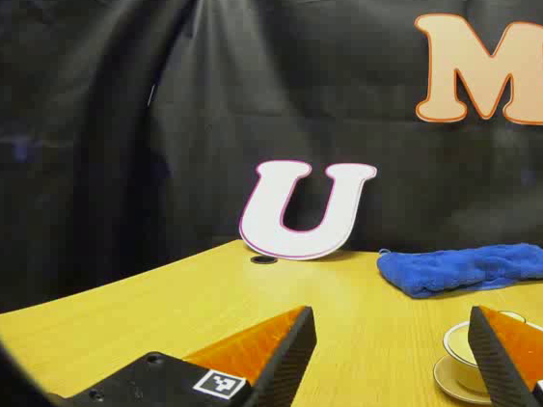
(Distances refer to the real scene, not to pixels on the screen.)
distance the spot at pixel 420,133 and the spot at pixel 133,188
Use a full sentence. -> The distance separating the spot at pixel 420,133 and the spot at pixel 133,188 is roughly 74.8 centimeters.
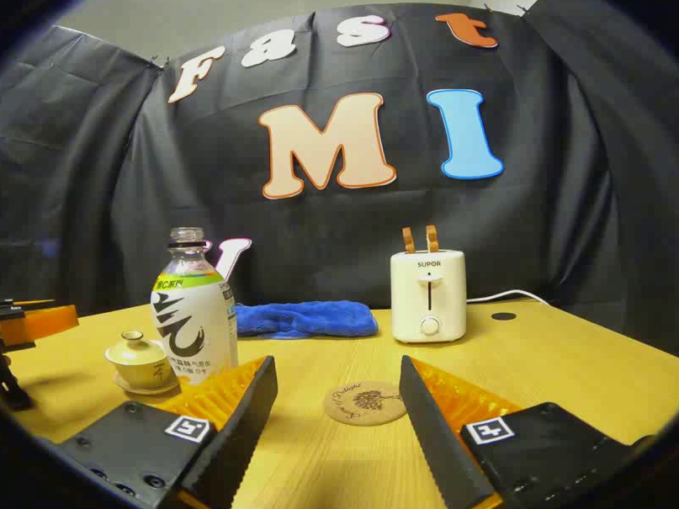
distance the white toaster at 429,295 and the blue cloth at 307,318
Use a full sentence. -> The distance separating the white toaster at 429,295 and the blue cloth at 307,318 is roughly 25.1 centimeters.
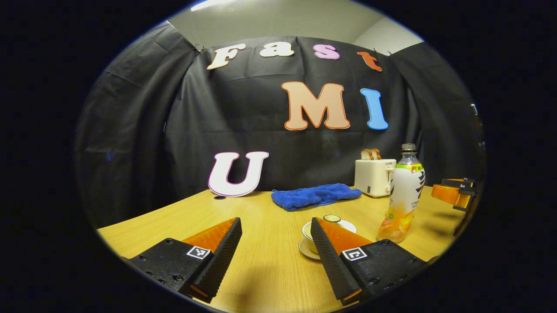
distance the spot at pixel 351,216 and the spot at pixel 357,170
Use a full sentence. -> The distance separating the spot at pixel 351,216 and the spot at pixel 357,170 is roughly 36.2 centimeters.
